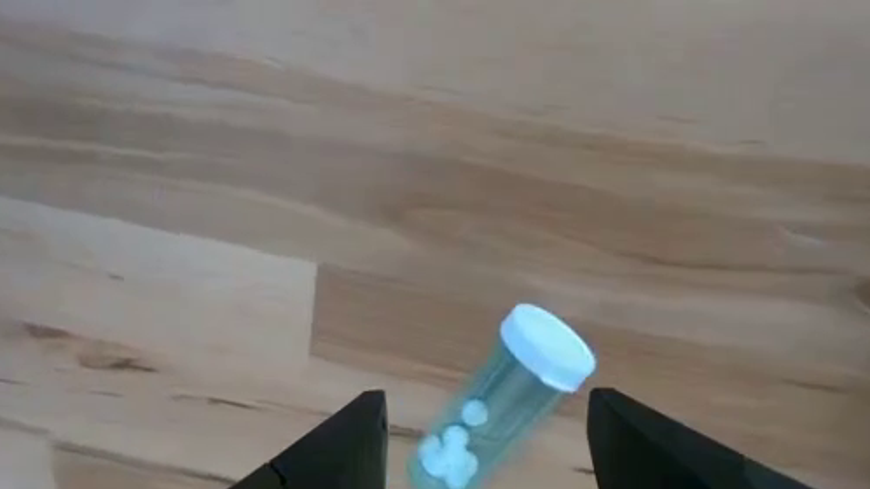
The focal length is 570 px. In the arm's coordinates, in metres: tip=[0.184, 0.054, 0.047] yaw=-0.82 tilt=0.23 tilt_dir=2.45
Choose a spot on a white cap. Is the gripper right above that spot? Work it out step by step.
White cap: at (542, 341)
Where the gripper would land: (524, 319)
Error right in the image ≈ 0.005 m
Error up in the image ≈ -0.005 m
Image right, in the arm's axes = (cos(yaw), sin(yaw)) = (cos(-0.82), sin(-0.82)) = (0.682, -0.731)
Image up, in the arm's axes = (-sin(yaw), cos(yaw)) = (0.731, 0.682)
Move = error right × image right + error up × image up = 0.005 × (0.682, -0.731) + (-0.005) × (0.731, 0.682) = (0.000, -0.007) m
Goal = tip + move = (0.184, 0.054) + (0.000, -0.007) = (0.184, 0.047) m
Distance to move = √(0.000² + (-0.007)²) = 0.007 m
Lined up (within 0.02 m)? 0.007 < 0.02, so yes
